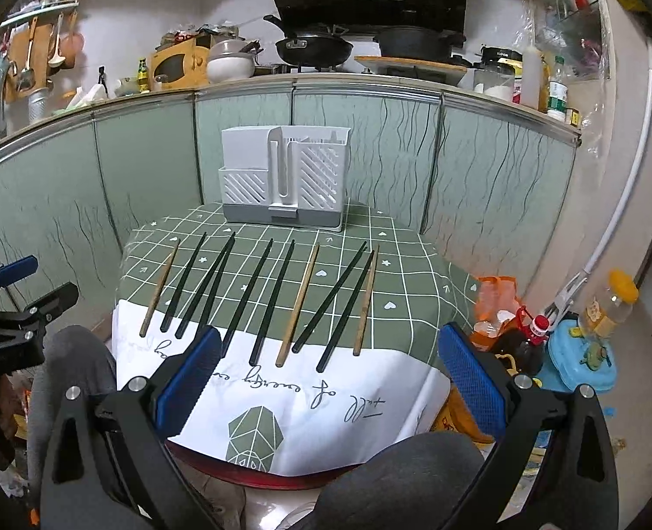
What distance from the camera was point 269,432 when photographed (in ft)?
0.637

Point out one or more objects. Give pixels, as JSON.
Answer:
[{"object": "blue container", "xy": [576, 357]}]

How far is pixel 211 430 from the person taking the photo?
185 millimetres

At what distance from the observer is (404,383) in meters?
0.279

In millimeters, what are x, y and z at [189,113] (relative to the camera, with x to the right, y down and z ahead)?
(-544, -594, 834)

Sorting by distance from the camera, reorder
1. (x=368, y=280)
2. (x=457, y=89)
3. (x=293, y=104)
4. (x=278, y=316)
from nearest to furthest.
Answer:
1. (x=278, y=316)
2. (x=368, y=280)
3. (x=457, y=89)
4. (x=293, y=104)

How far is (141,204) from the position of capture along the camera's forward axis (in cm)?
76.8

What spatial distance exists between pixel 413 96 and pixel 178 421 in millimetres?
785

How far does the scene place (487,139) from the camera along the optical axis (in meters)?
0.565

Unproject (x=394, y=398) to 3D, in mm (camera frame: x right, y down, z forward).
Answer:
(76, 151, 270)

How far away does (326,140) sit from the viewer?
474 millimetres

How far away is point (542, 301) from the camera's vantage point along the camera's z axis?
62.0 centimetres

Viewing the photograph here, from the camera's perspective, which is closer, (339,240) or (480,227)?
(339,240)

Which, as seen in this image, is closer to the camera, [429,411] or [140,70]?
[429,411]

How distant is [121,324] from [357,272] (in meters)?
0.348

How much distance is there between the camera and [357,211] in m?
0.584

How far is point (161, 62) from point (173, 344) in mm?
1498

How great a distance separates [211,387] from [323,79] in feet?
2.624
